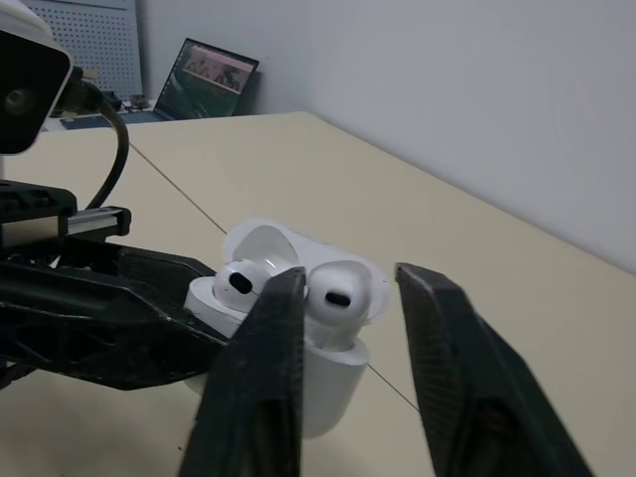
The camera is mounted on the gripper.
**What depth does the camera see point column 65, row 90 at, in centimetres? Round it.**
13 centimetres, roughly.

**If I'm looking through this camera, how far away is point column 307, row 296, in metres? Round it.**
That's 0.09 metres.

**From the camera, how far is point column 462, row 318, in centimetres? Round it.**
Looks like 7 centimetres.

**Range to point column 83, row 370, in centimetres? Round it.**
About 9 centimetres.

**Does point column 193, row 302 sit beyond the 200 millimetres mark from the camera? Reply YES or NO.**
NO

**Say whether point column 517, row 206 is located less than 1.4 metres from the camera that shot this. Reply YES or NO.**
YES

